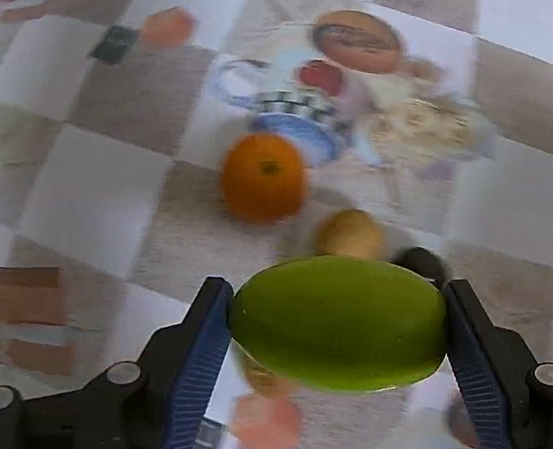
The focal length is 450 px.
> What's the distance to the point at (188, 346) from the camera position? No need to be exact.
0.09 meters
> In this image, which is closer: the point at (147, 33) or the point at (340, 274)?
the point at (340, 274)
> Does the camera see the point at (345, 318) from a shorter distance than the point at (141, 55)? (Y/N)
Y
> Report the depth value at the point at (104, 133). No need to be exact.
0.21 meters
